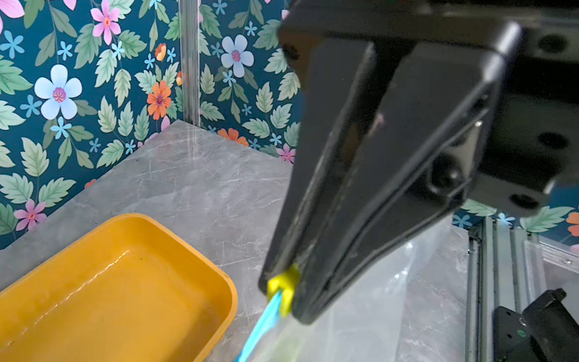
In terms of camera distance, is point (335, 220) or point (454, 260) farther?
point (454, 260)

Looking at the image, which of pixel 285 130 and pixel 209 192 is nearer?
pixel 209 192

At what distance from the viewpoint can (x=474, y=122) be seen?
0.098 metres

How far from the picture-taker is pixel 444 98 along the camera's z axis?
3.62 inches

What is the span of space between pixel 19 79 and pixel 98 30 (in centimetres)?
16.1

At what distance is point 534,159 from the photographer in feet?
0.395

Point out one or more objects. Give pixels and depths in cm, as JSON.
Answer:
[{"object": "yellow slider", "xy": [281, 287], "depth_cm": 10.3}, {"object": "yellow tray", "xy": [56, 351], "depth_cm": 37.1}]

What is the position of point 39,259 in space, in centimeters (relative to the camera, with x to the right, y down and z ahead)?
(-41.7, 12.2, 46.8)

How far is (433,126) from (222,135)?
825 mm

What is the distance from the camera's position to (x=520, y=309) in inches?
22.54

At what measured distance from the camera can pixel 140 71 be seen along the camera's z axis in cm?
65.3

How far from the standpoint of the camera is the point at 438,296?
57.4 cm

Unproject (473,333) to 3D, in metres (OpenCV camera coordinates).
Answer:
(0.273, 0.219, 0.533)

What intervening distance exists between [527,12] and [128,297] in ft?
1.668

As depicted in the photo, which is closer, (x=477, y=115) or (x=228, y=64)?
(x=477, y=115)

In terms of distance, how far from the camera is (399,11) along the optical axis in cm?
10.6

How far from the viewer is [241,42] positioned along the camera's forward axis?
72.1 cm

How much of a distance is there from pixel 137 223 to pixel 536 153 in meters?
0.490
